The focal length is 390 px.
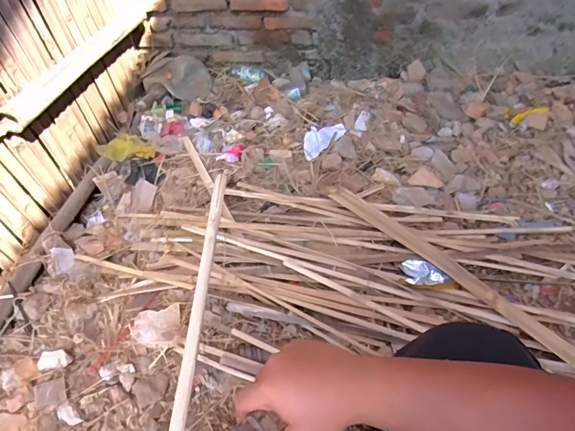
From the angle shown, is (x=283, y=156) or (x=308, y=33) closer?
(x=283, y=156)

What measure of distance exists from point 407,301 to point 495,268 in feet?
0.79

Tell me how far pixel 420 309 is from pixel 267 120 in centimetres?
83.7

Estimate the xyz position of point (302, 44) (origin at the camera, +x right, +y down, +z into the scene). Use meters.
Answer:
(0.057, -0.644, 1.452)

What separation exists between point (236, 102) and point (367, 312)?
0.94 meters

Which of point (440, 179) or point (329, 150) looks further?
point (329, 150)

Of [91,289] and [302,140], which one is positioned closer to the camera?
[91,289]

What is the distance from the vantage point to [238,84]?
4.793 ft

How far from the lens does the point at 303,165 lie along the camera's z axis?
4.011 ft

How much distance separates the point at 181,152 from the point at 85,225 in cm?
36.5

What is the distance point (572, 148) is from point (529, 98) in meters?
0.32

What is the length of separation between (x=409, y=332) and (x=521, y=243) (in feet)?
1.27

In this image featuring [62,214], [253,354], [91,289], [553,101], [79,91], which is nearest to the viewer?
[253,354]

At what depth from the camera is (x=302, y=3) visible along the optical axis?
1350 mm

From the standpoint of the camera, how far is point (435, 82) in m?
1.42

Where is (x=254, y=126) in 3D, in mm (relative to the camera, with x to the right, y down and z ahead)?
(-116, -312, 1357)

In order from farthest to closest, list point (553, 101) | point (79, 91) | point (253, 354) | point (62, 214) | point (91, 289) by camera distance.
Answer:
point (553, 101) > point (79, 91) > point (62, 214) > point (91, 289) > point (253, 354)

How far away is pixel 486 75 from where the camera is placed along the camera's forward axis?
4.815 feet

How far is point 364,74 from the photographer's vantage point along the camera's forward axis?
1.52 m

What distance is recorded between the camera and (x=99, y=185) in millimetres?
1176

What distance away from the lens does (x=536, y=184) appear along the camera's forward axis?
1092mm

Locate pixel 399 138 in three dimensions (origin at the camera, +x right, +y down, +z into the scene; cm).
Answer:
(36.3, -24.9, 125.3)

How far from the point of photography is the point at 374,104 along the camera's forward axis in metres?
1.36
